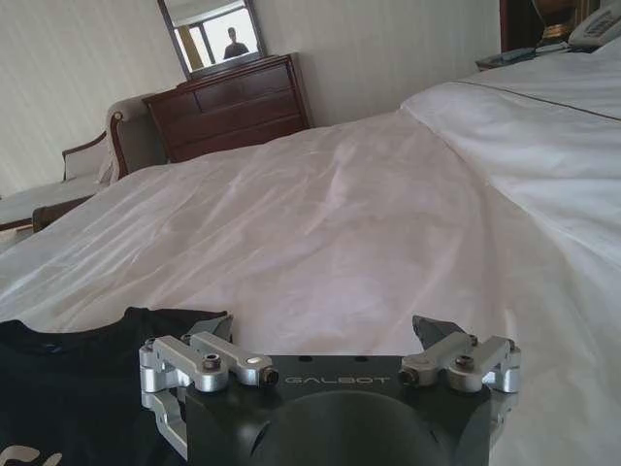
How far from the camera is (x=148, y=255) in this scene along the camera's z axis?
0.707 metres

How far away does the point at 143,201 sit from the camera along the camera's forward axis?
106.7 cm

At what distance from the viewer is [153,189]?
3.722 ft

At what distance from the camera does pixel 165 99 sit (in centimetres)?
281.1

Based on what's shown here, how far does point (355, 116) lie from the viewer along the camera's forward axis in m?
3.212

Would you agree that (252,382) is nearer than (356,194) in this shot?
Yes

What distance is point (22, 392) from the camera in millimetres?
428

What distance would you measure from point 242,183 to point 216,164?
0.339 meters

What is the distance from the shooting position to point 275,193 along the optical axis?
83.2cm

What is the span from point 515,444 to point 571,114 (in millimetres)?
555

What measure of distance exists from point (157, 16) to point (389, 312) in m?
3.392

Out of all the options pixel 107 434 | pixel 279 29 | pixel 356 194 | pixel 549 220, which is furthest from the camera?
pixel 279 29

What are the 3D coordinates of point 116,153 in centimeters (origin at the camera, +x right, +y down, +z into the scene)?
(-138.2, -59.1, 275.0)

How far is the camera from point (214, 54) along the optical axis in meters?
3.059

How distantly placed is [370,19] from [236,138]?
4.527 ft

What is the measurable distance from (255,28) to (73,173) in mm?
2127

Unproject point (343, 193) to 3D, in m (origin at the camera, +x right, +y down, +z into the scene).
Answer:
(0.067, -0.076, 0.701)

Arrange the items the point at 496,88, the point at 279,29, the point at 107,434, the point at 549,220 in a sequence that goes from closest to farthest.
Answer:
the point at 107,434 → the point at 549,220 → the point at 496,88 → the point at 279,29

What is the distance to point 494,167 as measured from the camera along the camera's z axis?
0.645 meters

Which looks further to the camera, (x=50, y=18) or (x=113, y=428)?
(x=50, y=18)

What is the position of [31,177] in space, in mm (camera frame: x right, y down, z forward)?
(-2688, -564, 3672)

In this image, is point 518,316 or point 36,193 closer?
point 518,316

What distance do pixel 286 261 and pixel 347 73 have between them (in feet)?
9.532
